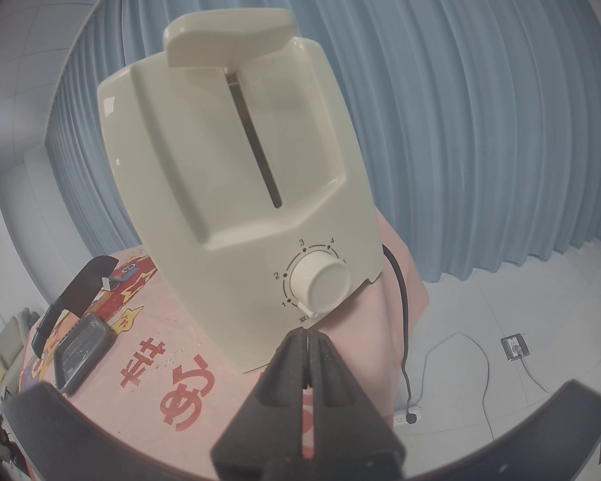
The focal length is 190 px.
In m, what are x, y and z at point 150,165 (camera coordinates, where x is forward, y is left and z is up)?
(0.054, 0.053, 0.026)

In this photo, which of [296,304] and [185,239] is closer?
[185,239]

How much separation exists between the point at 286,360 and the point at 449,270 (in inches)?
47.69

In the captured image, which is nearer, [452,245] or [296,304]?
[296,304]

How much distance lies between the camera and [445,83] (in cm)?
47.9

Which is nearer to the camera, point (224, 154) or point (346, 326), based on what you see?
point (224, 154)

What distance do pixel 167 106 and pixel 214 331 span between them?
97mm

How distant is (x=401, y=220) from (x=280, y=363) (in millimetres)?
931

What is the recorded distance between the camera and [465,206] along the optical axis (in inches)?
27.20

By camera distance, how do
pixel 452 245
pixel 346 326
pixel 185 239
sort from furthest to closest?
pixel 452 245, pixel 346 326, pixel 185 239

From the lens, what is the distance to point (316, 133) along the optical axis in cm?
8.8

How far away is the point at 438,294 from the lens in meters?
0.866

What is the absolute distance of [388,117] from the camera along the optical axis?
62.8 centimetres

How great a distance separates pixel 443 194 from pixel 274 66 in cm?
90.4

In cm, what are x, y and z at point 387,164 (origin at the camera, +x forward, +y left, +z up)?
(71.9, -36.3, 31.8)

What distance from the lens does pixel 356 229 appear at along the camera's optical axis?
10.9 cm

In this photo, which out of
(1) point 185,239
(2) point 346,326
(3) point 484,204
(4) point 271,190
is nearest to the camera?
(1) point 185,239

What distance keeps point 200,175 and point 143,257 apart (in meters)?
0.500

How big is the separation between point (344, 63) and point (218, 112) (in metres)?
0.831

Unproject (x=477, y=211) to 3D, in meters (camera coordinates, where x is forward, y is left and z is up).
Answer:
(0.663, -0.804, 0.128)

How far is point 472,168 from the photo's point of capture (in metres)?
0.597

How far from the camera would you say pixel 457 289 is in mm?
835

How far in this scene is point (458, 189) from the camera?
67.1cm
